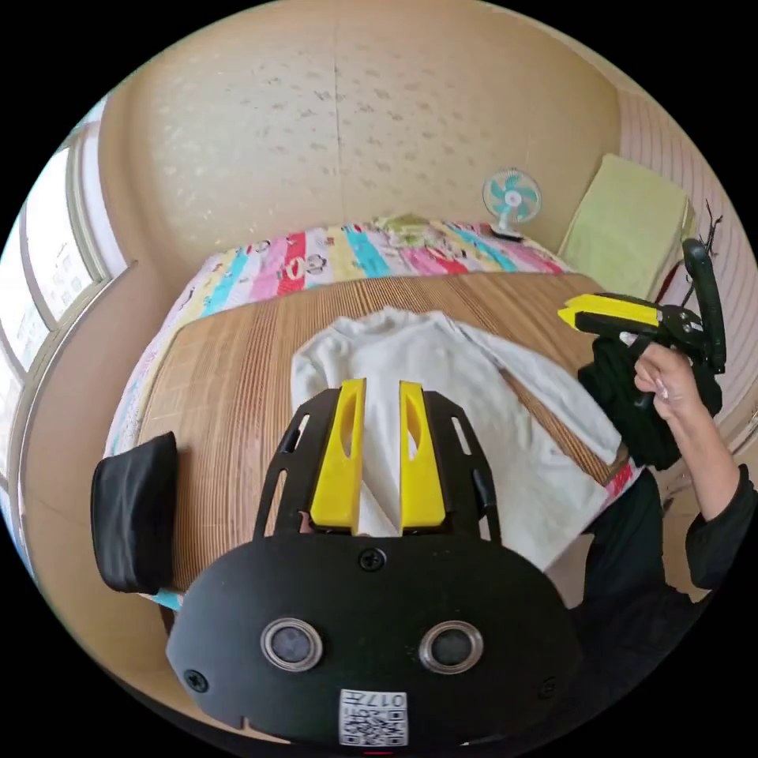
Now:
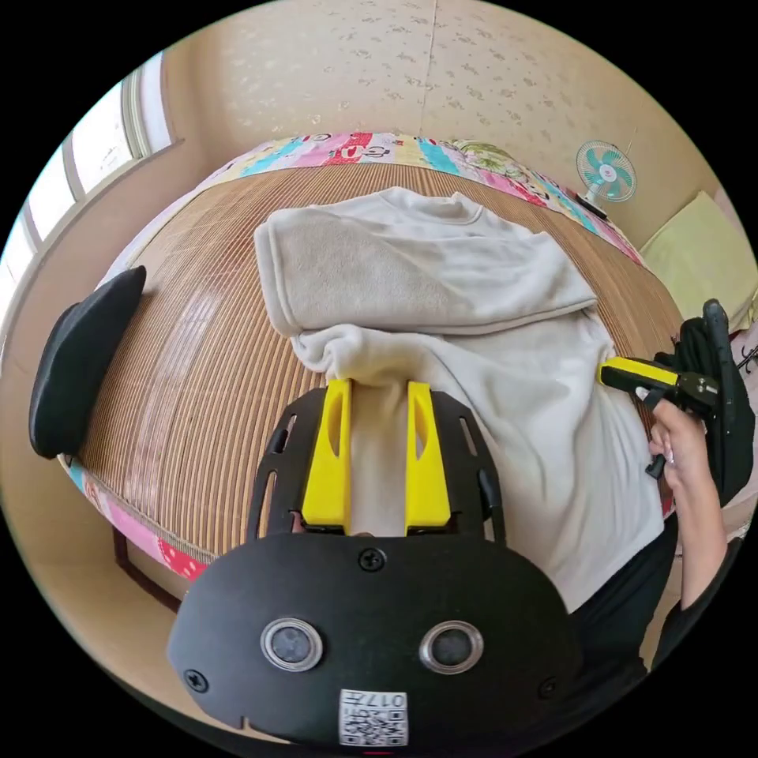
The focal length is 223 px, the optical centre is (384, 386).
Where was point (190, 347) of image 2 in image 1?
[253, 494]
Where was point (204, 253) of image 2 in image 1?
[220, 413]
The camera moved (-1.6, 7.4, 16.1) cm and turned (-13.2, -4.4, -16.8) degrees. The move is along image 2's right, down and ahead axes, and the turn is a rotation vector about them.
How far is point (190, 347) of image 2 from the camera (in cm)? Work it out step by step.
Same point in image 1: (253, 494)
Lens distortion: too large to triangulate
Estimated depth ≈ 17.7 cm
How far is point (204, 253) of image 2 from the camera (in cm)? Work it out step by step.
Same point in image 1: (220, 413)
Lens distortion: too large to triangulate
Estimated depth ≈ 24.0 cm
